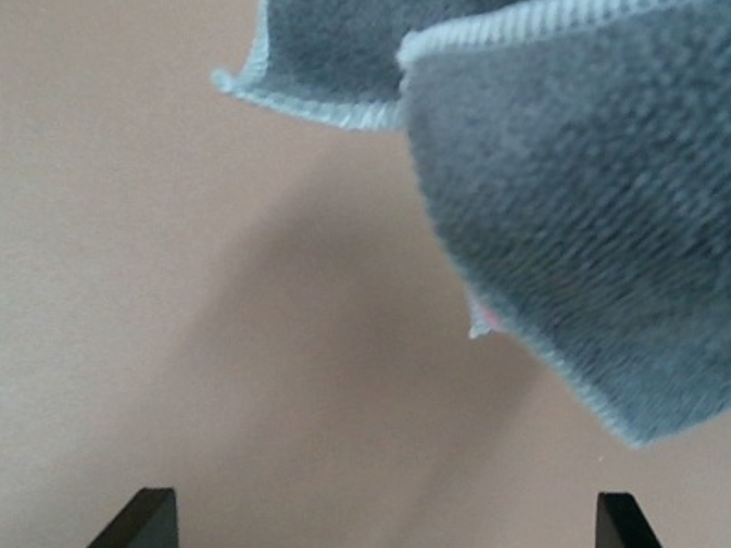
Prompt: Gripper needs to face the towel at pixel (691, 52). What's the shift across and up/down? Roughly is fine.
Response: right 49 millimetres; up 95 millimetres

